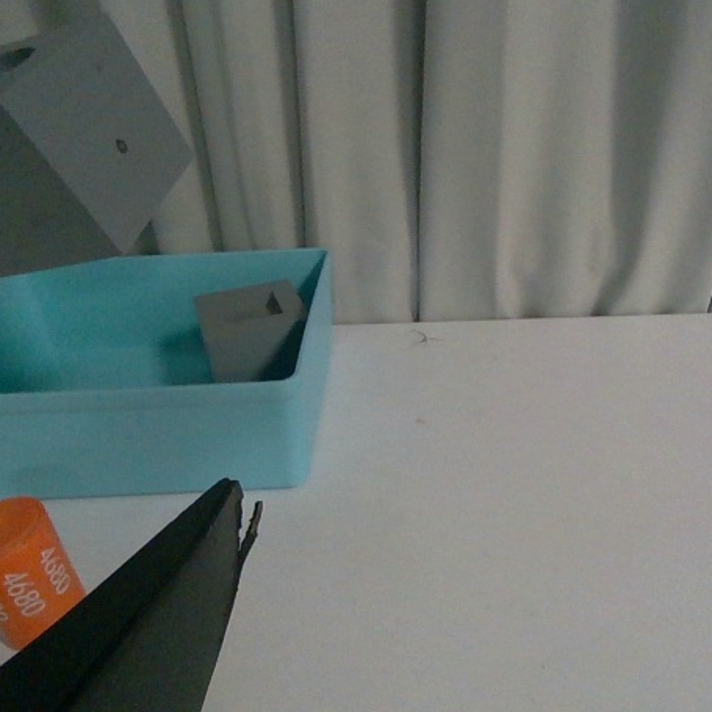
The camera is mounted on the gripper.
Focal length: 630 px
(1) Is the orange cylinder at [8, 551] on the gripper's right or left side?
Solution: Going by the photo, left.
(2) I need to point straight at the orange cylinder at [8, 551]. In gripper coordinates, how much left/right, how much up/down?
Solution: You'd move 22.4 cm to the left and 18.8 cm down.
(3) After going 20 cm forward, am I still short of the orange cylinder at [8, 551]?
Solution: No
